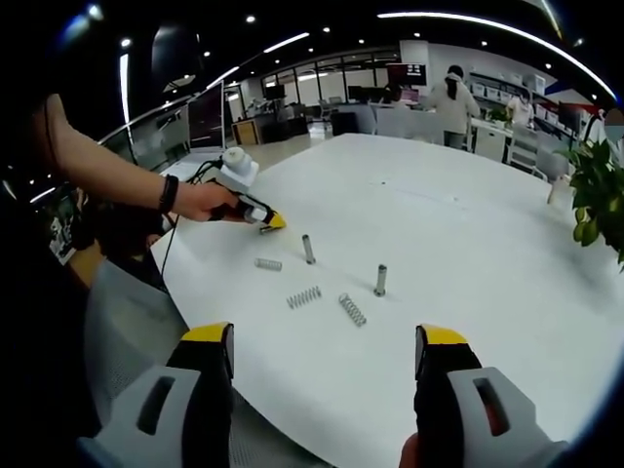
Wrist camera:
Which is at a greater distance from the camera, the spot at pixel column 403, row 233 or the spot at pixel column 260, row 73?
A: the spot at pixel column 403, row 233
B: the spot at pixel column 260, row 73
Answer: B: the spot at pixel column 260, row 73
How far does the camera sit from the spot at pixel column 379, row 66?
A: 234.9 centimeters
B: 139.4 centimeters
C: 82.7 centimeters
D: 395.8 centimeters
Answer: D: 395.8 centimeters
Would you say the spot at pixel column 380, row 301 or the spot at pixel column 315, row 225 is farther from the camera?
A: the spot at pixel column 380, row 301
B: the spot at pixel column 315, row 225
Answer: B: the spot at pixel column 315, row 225
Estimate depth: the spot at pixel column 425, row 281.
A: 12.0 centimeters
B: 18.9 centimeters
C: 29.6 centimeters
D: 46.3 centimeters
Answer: C: 29.6 centimeters
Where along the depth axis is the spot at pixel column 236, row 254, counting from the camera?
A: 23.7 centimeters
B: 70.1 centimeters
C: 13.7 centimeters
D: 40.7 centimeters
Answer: D: 40.7 centimeters
